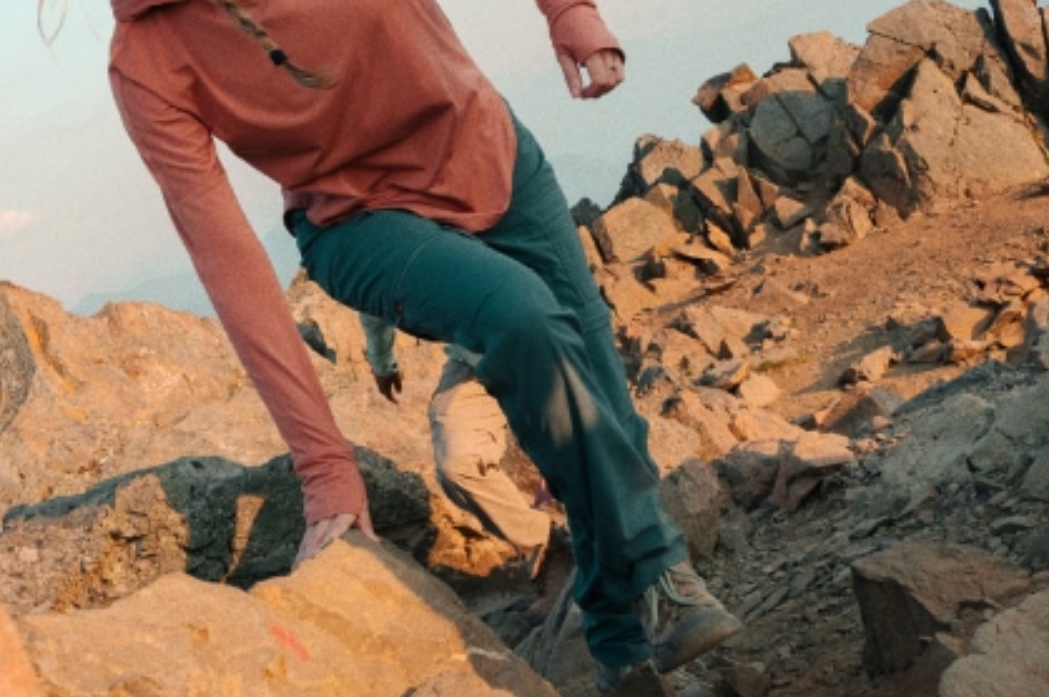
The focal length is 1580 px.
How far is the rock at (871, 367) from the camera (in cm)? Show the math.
Edge pixels: (841, 382), (895, 356)
Physical span ≈ 40.0 cm
Span in pixels = √((895 − 841)² + (382 − 356)²) = 60 px
Depth = focal length × physical span ÷ span in pixels = 1580 × 40.0 ÷ 60 = 1053.3 cm
